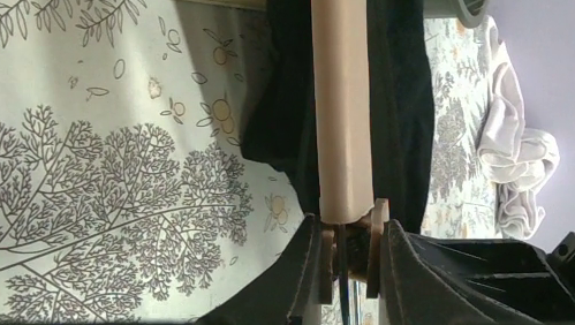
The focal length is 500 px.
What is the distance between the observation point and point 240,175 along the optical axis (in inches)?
9.26

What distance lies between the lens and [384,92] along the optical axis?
0.187 meters

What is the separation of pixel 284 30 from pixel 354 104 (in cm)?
7.9

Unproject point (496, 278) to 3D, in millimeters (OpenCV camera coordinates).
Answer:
(95, 53, 214)

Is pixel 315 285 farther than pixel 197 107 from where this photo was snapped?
No

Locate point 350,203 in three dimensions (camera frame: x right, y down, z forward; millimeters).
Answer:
(17, 11, 131)

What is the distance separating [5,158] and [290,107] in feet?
0.329

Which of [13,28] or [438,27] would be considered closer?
[13,28]

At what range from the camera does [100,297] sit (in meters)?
0.176

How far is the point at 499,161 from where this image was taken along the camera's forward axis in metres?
0.625

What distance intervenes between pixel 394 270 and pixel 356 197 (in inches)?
1.45

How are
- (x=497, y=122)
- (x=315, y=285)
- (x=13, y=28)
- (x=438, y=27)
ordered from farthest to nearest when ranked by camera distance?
(x=497, y=122), (x=438, y=27), (x=13, y=28), (x=315, y=285)

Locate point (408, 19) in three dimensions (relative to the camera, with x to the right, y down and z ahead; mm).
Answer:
(48, -57, 190)

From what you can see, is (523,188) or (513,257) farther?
(523,188)

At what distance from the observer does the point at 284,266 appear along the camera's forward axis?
0.103 m

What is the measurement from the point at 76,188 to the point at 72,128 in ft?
0.063

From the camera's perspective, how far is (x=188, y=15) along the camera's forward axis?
21.2 centimetres

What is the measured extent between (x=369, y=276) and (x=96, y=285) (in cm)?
9.5

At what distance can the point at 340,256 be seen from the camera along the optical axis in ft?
0.441

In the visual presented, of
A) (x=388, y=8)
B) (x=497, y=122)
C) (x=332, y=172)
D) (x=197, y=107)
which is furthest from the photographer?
(x=497, y=122)

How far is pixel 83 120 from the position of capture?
17.3 cm

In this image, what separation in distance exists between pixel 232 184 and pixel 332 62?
11.6 cm

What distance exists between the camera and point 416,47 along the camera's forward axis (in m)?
0.197
